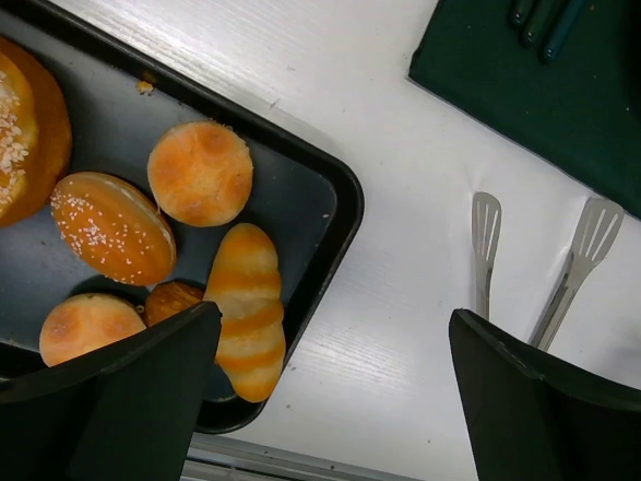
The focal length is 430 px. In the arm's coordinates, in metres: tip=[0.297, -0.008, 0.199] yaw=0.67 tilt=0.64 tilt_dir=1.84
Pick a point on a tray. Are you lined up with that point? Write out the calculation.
Tray: pixel (300, 202)
Where the gripper would land if it went straight down: (274, 216)
Gap right in the picture ≈ 0.020 m
Gap up in the picture ≈ 0.009 m
Picture right, in the arm's axes = (cos(yaw), sin(yaw)) = (cos(0.67), sin(0.67)) = (0.784, 0.621)
Picture up, in the arm's axes = (-sin(yaw), cos(yaw)) = (-0.621, 0.784)
Move = gap right × picture right + gap up × picture up = 0.020 × (0.784, 0.621) + 0.009 × (-0.621, 0.784) = (0.010, 0.019) m
New position = tip + move = (0.297, -0.008) + (0.010, 0.019) = (0.307, 0.011) m
Length of the move = √(0.010² + 0.019²) = 0.021 m
Lined up (within 0.02 m)? 0.021 ≥ 0.02, so no
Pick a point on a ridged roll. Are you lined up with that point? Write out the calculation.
Ridged roll: pixel (249, 309)
Where the gripper would land if it went straight down: (274, 216)
Gap right in the picture ≈ -0.024 m
Gap up in the picture ≈ -0.055 m
Picture right, in the arm's axes = (cos(yaw), sin(yaw)) = (cos(0.67), sin(0.67)) = (0.784, 0.621)
Picture up, in the arm's axes = (-sin(yaw), cos(yaw)) = (-0.621, 0.784)
Move = gap right × picture right + gap up × picture up = -0.024 × (0.784, 0.621) + (-0.055) × (-0.621, 0.784) = (0.015, -0.058) m
New position = tip + move = (0.297, -0.008) + (0.015, -0.058) = (0.312, -0.066) m
Length of the move = √(0.015² + (-0.058)²) = 0.060 m
Lined up (within 0.02 m)? 0.060 ≥ 0.02, so no
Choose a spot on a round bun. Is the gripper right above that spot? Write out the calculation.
Round bun: pixel (200, 173)
Where the gripper would land if it went straight down: (274, 216)
Gap right in the picture ≈ -0.048 m
Gap up in the picture ≈ 0.036 m
Picture right, in the arm's axes = (cos(yaw), sin(yaw)) = (cos(0.67), sin(0.67)) = (0.784, 0.621)
Picture up, in the arm's axes = (-sin(yaw), cos(yaw)) = (-0.621, 0.784)
Move = gap right × picture right + gap up × picture up = -0.048 × (0.784, 0.621) + 0.036 × (-0.621, 0.784) = (-0.060, -0.002) m
New position = tip + move = (0.297, -0.008) + (-0.060, -0.002) = (0.237, -0.010) m
Length of the move = √((-0.060)² + (-0.002)²) = 0.060 m
Lined up (within 0.02 m)? 0.060 ≥ 0.02, so no
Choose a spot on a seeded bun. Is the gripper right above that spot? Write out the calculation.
Seeded bun: pixel (113, 226)
Where the gripper would land if it went straight down: (274, 216)
Gap right in the picture ≈ -0.100 m
Gap up in the picture ≈ 0.007 m (measured parallel to the ground, though from here the point appears below the landing spot)
Picture right, in the arm's axes = (cos(yaw), sin(yaw)) = (cos(0.67), sin(0.67)) = (0.784, 0.621)
Picture up, in the arm's axes = (-sin(yaw), cos(yaw)) = (-0.621, 0.784)
Move = gap right × picture right + gap up × picture up = -0.100 × (0.784, 0.621) + 0.007 × (-0.621, 0.784) = (-0.083, -0.057) m
New position = tip + move = (0.297, -0.008) + (-0.083, -0.057) = (0.214, -0.065) m
Length of the move = √((-0.083)² + (-0.057)²) = 0.101 m
Lined up (within 0.02 m)? 0.101 ≥ 0.02, so no
